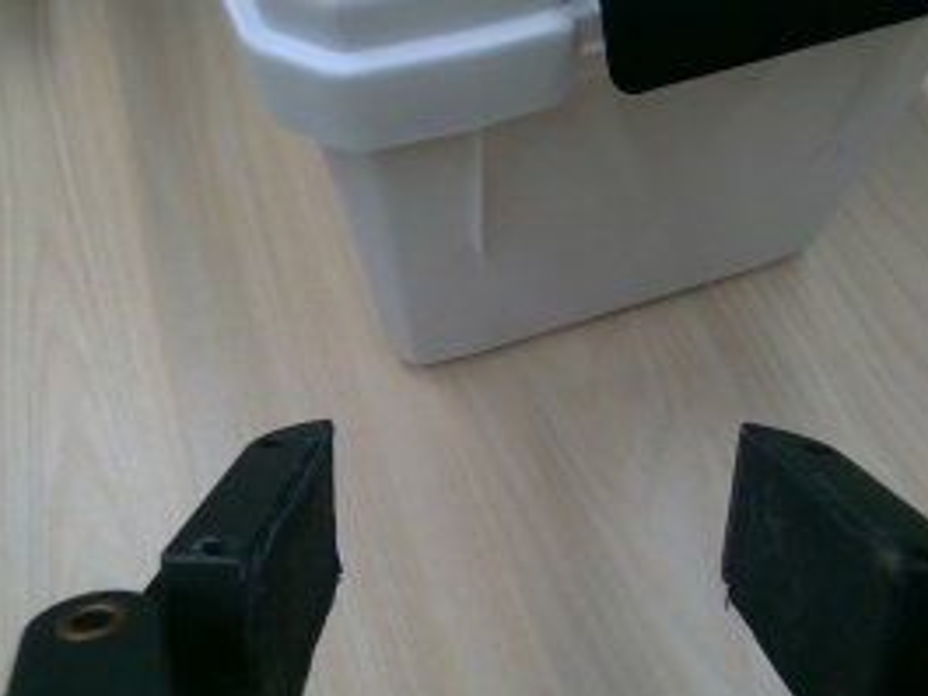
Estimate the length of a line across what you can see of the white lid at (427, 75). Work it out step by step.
Actual size ≈ 5.8 cm
Endpoints: (250, 75), (572, 75)
Apparent size = 572 − 250 = 322 px
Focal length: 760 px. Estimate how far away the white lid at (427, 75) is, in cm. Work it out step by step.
Distance from the camera = focal length × actual size / apparent size = 760 × 5.8 / 322 = 13.7 cm
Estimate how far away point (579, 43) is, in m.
0.134
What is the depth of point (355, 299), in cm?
26.9
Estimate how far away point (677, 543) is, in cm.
23.2
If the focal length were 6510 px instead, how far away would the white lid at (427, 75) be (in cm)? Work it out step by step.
Distance from the camera = focal length × actual size / apparent size = 6510 × 5.8 / 322 = 117.3 cm
